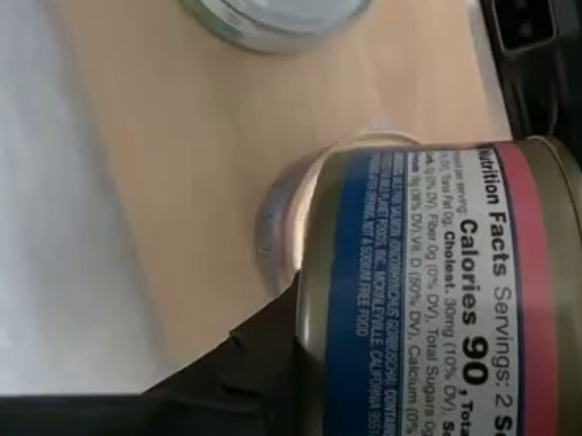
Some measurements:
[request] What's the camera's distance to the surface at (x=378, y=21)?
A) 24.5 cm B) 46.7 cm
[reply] A) 24.5 cm
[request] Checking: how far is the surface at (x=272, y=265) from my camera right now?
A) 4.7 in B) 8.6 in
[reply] B) 8.6 in
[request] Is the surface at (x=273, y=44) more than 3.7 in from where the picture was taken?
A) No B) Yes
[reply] B) Yes
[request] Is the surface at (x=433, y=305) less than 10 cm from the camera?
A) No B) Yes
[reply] B) Yes
